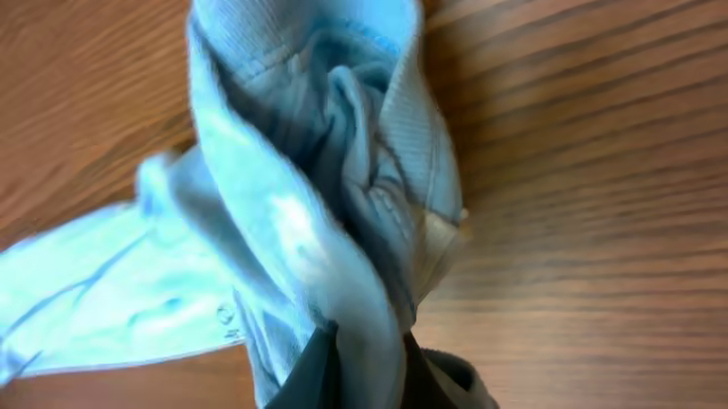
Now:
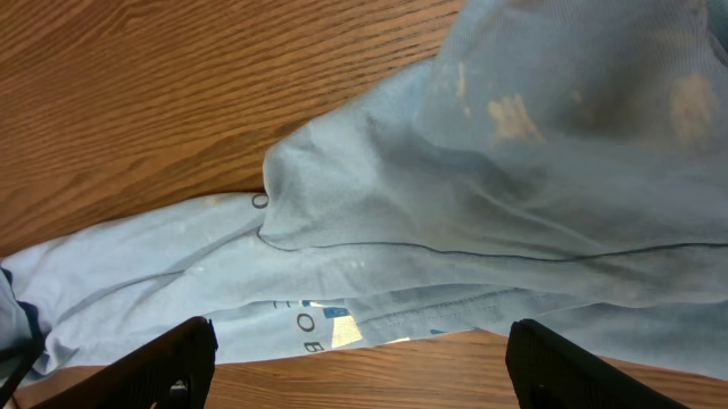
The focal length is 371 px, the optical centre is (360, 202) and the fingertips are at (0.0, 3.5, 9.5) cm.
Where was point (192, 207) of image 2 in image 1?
[106, 212]
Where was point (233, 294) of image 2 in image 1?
[142, 297]
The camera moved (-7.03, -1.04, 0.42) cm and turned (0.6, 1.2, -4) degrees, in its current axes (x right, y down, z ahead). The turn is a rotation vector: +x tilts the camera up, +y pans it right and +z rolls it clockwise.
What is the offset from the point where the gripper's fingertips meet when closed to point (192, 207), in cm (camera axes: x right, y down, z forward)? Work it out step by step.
Same point in image 1: (106, 212)
Lens distortion: small
Corrected for the turn = (106, 212) rotated by (-0.6, -1.2, 4) degrees = (94, 198)
Disparity in x = 94 - 192 = -98 px
Pixels from centre = 94 - 360 = -266 px
Depth = (focal length * move right - pixels from centre * move ahead) / disparity = (371 * (-7.03) - (-266) * 0.42) / (-98) = (-2608.13 - (-111.72)) / (-98) = -2496.41 / (-98) = 25.5 cm
Right of the camera = (x - centre x) * depth / focal length = (192 - 360) * 25.5 / 371 = -11.5 cm
Down from the camera = (y - centre y) * depth / focal length = (207 - 202) * 25.5 / 371 = 0.3 cm
From the fingertips = (right, down, depth) - fingertips = (-11.5, 0.3, 25.5) - (0.0, 3.5, 9.5) = (-11.5, -3.2, 16.0) cm
Would closing now pinch that exact spot? no
